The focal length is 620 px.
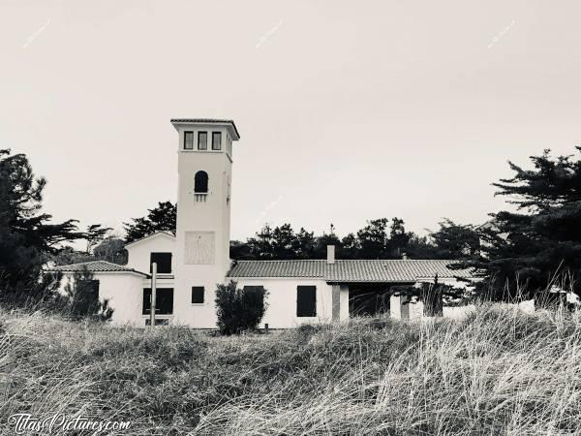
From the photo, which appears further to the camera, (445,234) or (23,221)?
(23,221)

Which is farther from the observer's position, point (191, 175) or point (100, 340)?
point (191, 175)

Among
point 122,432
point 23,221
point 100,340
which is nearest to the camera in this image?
point 122,432

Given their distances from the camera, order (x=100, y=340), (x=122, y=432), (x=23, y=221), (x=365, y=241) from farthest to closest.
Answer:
1. (x=365, y=241)
2. (x=23, y=221)
3. (x=100, y=340)
4. (x=122, y=432)

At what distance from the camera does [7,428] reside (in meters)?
4.91

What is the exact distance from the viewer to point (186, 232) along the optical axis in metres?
33.0

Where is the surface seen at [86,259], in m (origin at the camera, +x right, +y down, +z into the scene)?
(-16.46, 3.32, 50.00)

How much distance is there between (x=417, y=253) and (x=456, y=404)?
43137mm

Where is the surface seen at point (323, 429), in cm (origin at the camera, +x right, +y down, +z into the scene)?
(27, 170, 497)

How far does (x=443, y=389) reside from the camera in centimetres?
571

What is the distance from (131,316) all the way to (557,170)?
2544cm

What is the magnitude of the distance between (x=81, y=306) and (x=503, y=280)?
1218 centimetres

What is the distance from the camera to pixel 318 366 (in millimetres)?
6672

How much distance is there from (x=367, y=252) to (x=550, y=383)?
4420cm

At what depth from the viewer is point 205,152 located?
33281mm

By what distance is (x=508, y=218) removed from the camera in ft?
36.6

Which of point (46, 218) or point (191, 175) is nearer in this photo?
point (46, 218)

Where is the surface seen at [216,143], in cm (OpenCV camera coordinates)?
(-401, -401, 3350)

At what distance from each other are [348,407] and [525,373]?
169 cm

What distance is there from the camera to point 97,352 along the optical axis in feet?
24.2

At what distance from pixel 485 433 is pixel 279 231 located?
44.7 meters

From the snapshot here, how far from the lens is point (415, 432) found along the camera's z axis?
5070 mm

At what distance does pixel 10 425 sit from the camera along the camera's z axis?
16.6 feet
